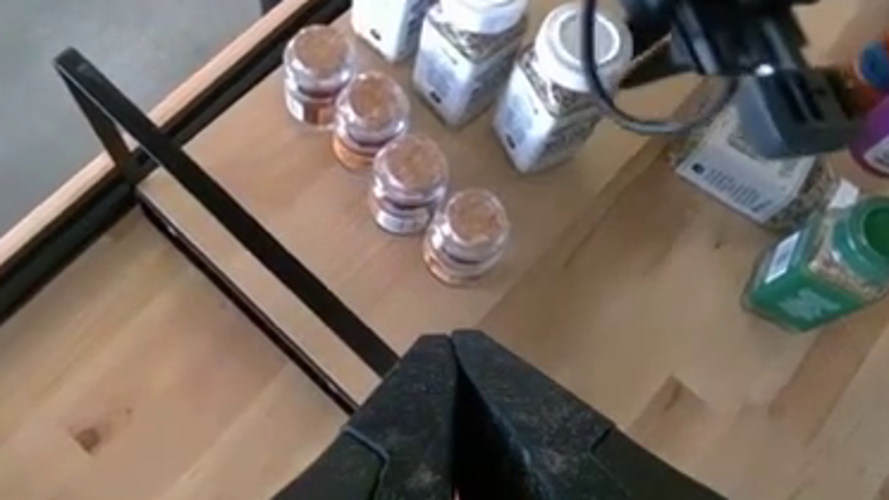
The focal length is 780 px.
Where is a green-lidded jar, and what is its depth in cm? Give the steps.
Location: (856, 250)
Endpoints: (807, 225), (861, 307)
Size in the image = √((861 − 807)² + (307 − 225)²) = 98 px
Real size ≈ 5.2 cm
Depth = focal length × real size ÷ size in the image = 780 × 5.2 ÷ 98 = 41.4 cm
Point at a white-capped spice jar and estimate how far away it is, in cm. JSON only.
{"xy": [474, 22], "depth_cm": 38.3}
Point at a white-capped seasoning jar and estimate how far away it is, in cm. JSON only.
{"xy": [548, 116], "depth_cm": 39.3}
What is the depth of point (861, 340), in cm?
48.7
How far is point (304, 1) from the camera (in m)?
0.544
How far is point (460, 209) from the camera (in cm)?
39.3
